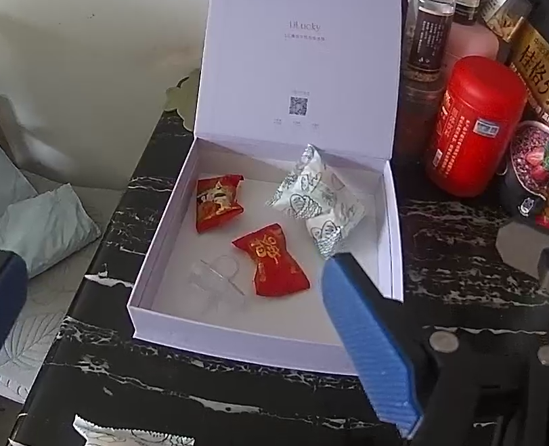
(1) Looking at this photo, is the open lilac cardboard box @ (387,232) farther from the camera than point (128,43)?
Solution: Nope
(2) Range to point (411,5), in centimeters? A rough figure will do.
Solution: 42 cm
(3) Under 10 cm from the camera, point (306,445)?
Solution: Nope
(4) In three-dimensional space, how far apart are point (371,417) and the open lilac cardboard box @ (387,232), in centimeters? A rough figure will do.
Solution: 18 cm
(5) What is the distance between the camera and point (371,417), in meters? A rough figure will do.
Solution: 0.33 m
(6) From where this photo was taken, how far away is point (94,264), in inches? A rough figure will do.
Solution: 16 in
